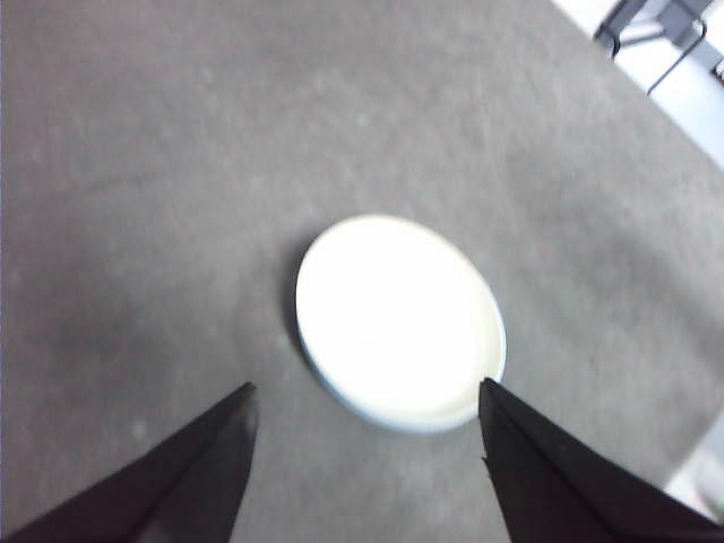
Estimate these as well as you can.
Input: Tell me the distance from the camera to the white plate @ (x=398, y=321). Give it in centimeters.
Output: 48 cm.
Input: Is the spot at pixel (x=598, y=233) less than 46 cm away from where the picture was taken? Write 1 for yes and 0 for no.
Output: 0
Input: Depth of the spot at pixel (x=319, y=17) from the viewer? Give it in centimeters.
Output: 68 cm.
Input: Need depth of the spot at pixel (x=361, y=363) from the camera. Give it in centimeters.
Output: 45 cm.
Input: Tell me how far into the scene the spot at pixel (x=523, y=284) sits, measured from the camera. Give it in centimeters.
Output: 56 cm.
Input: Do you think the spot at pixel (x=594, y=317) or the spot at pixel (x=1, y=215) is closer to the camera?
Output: The spot at pixel (x=1, y=215).
